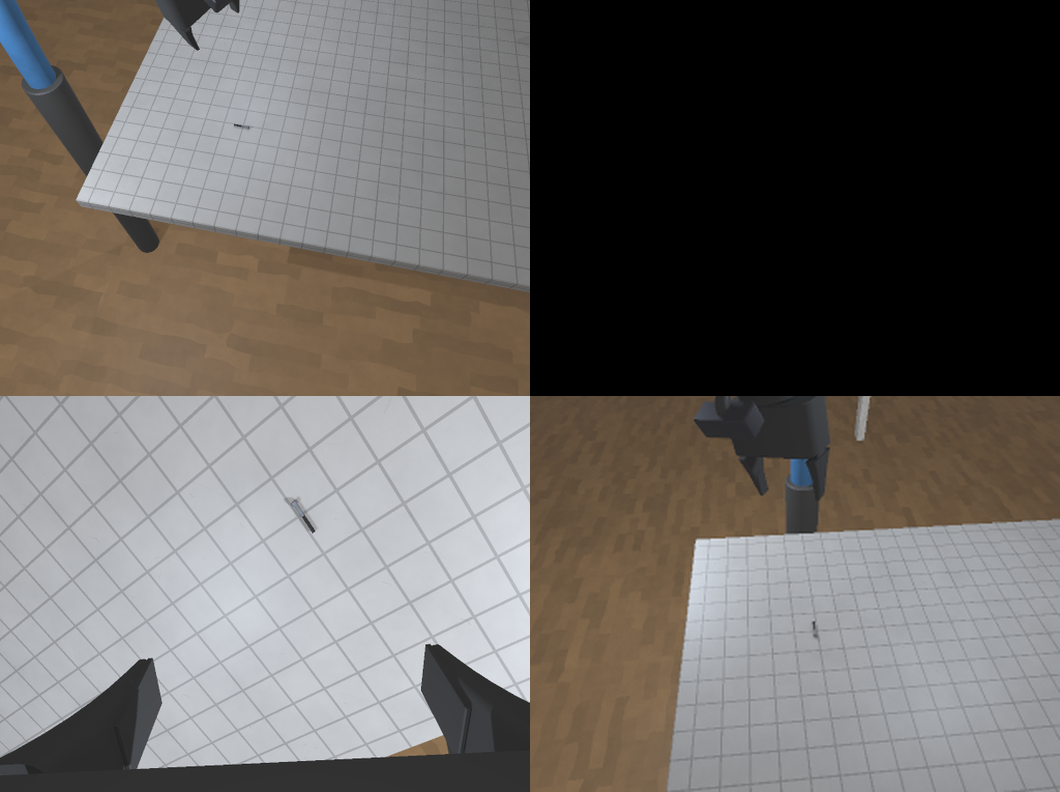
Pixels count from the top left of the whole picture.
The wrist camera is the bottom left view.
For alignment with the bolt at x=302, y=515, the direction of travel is right.
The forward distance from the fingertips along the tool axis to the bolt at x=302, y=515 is 11 in.
